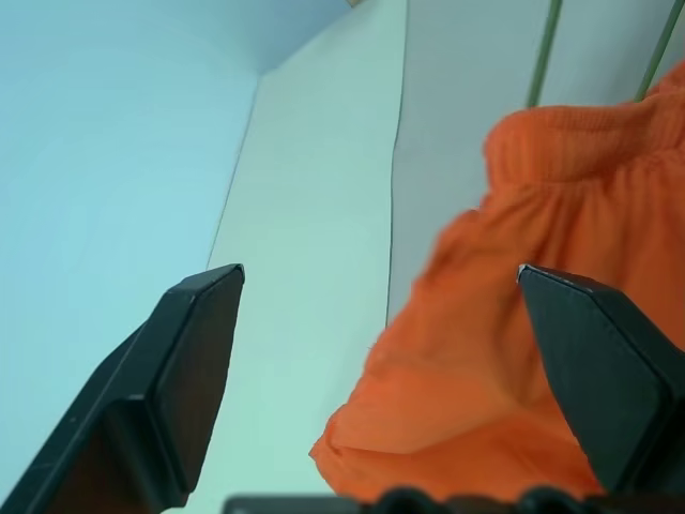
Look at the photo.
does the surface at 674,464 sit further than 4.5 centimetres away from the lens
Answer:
yes
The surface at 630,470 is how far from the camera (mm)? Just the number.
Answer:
67
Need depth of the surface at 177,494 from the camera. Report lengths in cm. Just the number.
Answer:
7.0
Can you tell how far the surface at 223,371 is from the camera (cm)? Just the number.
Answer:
8.8
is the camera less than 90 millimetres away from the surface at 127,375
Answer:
yes
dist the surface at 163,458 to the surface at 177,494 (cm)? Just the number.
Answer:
1.0
